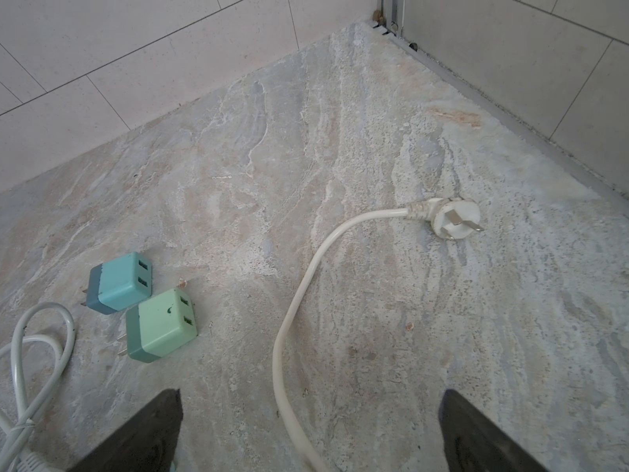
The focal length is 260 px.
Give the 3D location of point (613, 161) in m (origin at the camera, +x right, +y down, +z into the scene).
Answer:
(0.274, -0.063, 0.262)

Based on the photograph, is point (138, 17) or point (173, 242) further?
point (138, 17)

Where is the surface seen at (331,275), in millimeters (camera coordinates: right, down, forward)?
(13, 32, 220)

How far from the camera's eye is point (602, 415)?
0.146m

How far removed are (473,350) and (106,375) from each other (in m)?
0.286

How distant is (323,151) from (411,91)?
0.415 ft

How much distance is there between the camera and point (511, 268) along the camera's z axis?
197mm

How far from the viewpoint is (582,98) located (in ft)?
0.889

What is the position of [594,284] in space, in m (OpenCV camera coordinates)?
(0.185, 0.031, 0.182)

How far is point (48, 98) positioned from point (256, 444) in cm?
51.6

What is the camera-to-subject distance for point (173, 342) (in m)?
0.197

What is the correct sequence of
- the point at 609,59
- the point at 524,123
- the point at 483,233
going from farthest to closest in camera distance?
1. the point at 524,123
2. the point at 609,59
3. the point at 483,233

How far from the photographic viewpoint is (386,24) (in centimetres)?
46.5

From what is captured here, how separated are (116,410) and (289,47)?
508mm

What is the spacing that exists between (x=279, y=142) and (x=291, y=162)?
0.126 ft

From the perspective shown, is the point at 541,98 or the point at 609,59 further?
the point at 541,98

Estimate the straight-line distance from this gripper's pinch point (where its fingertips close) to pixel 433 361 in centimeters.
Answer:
12.0

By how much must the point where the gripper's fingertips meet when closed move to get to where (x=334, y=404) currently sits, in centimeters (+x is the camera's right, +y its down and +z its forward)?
(1.8, 4.8, 8.0)

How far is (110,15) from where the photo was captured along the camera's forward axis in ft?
1.155

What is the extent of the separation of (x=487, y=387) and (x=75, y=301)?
366 millimetres

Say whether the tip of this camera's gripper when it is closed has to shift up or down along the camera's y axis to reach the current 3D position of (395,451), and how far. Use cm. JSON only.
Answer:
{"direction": "down", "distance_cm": 6.4}

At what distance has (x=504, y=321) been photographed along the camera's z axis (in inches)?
7.06

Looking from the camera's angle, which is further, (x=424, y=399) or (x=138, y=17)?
(x=138, y=17)

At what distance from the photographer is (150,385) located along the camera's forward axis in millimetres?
198

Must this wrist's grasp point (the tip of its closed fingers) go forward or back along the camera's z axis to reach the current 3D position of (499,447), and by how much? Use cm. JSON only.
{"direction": "back", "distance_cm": 2.6}

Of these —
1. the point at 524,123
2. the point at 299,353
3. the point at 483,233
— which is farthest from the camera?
the point at 524,123

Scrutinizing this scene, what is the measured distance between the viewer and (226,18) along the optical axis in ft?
1.315
